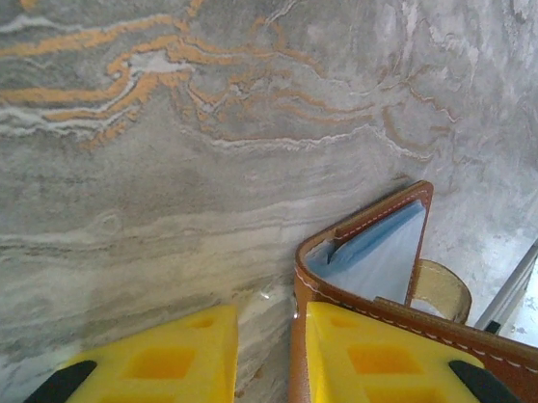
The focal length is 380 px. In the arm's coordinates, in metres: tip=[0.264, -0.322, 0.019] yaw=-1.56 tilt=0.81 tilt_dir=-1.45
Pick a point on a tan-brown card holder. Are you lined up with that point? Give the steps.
Tan-brown card holder: at (377, 257)
Going straight down, the gripper lands at: (250, 309)
Error right in the image ≈ 0.047 m
Error up in the image ≈ -0.002 m
Image right, in the arm's axes = (cos(yaw), sin(yaw)) = (cos(-1.56), sin(-1.56)) = (0.011, -1.000)
Image up, in the arm's axes = (-sin(yaw), cos(yaw)) = (1.000, 0.011)
Move = error right · image right + error up · image up = 0.047 · (0.011, -1.000) + (-0.002) · (1.000, 0.011) = (-0.001, -0.047) m
Goal = tip + move = (0.264, -0.322) + (-0.001, -0.047) = (0.263, -0.369) m
Length of the move = √((-0.001)² + (-0.047)²) = 0.047 m
Lined up (within 0.02 m)? 0.047 ≥ 0.02, so no
